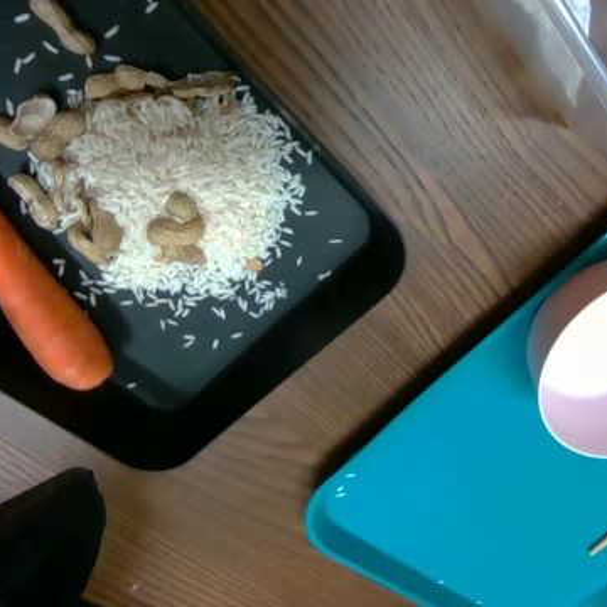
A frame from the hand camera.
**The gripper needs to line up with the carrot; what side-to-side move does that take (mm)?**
left by 162

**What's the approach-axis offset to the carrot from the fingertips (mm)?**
158

